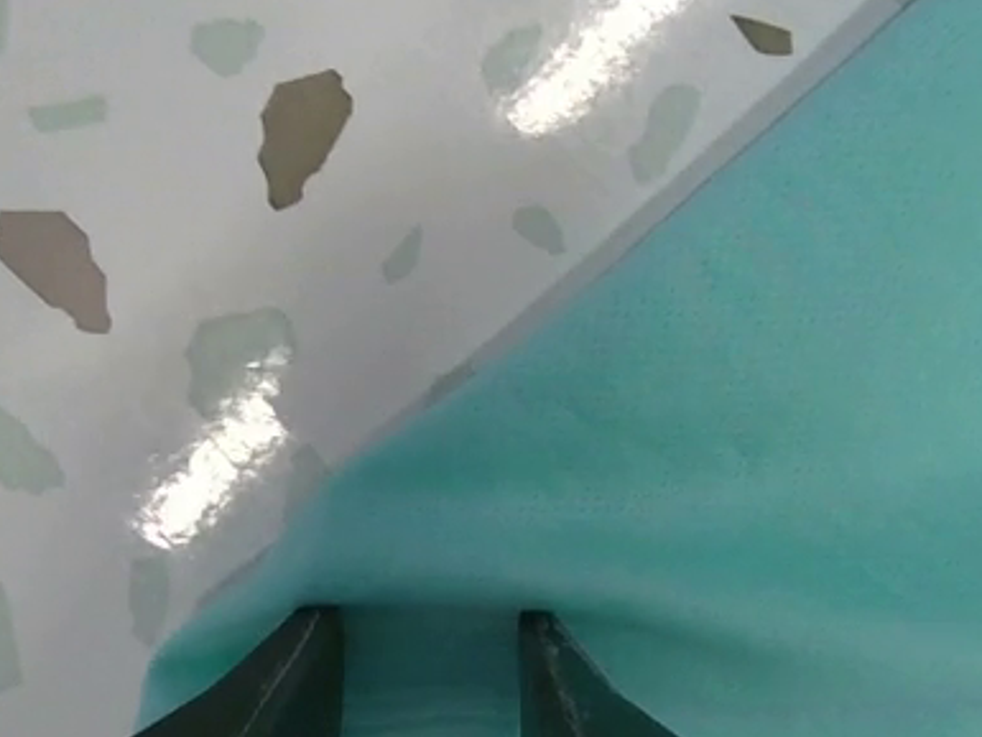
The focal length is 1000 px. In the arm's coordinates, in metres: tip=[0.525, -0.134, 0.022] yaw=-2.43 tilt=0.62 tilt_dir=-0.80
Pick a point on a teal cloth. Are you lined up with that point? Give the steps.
Teal cloth: pixel (888, 475)
Going straight down, the gripper lands at: (430, 617)
Offset right in the image: about 0.066 m
Offset up in the image: about 0.023 m
Image right, in the arm's axes = (cos(yaw), sin(yaw)) = (cos(-2.43), sin(-2.43)) = (-0.757, -0.653)
Image up, in the arm's axes = (-sin(yaw), cos(yaw)) = (0.653, -0.757)
Move = offset right * image right + offset up * image up = 0.066 * (-0.757, -0.653) + 0.023 * (0.653, -0.757) = (-0.035, -0.061) m
Target = tip + move = (0.525, -0.134) + (-0.035, -0.061) = (0.490, -0.195) m
Distance to move = sqrt((-0.035)^2 + (-0.061)^2) = 0.070 m
Lined up (within 0.02 m)? 0.070 >= 0.02, so no
